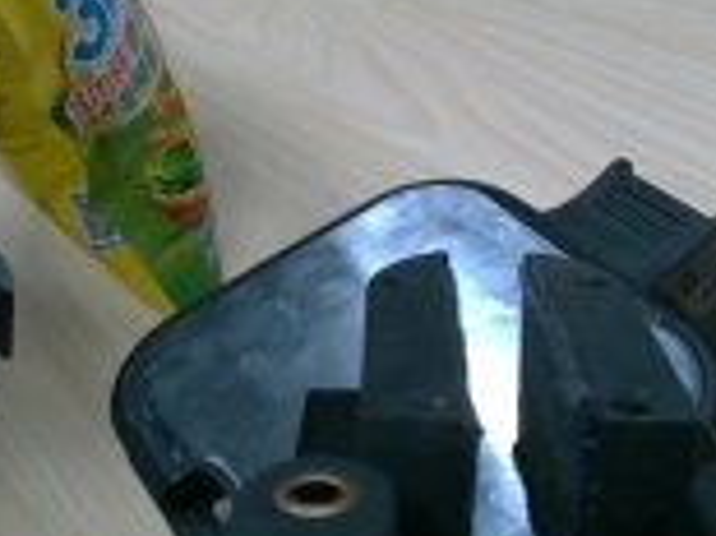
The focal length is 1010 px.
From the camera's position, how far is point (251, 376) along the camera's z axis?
14.7cm

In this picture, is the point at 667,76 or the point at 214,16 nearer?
the point at 667,76

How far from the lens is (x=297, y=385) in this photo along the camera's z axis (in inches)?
5.56

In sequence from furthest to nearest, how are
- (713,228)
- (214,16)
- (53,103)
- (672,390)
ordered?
1. (214,16)
2. (53,103)
3. (713,228)
4. (672,390)

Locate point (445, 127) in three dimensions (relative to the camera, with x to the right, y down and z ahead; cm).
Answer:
(3.0, -4.7, 33.2)

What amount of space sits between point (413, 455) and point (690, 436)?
0.021 meters

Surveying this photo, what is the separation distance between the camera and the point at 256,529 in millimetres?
66

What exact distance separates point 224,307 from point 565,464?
91 mm

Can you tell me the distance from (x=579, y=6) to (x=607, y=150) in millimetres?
88

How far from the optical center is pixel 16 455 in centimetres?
26.5

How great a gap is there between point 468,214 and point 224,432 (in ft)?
0.185

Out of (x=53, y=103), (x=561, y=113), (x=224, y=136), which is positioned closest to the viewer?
(x=53, y=103)

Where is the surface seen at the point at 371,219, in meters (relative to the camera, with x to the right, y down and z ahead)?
(0.003, -0.008, 0.170)

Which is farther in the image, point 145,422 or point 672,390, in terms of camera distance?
point 145,422

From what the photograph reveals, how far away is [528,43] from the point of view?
360 mm

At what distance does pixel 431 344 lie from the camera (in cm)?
8.7

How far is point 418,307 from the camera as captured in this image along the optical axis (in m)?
0.094

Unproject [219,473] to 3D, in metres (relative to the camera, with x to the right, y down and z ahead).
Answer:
(-0.017, 0.026, 0.127)

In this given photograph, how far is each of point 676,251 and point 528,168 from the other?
6.55 inches

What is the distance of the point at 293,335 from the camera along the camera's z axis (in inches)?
6.04

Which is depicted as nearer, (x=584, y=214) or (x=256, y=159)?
(x=584, y=214)

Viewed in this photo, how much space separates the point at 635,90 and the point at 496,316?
0.682ft

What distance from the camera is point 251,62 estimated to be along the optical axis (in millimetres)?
388
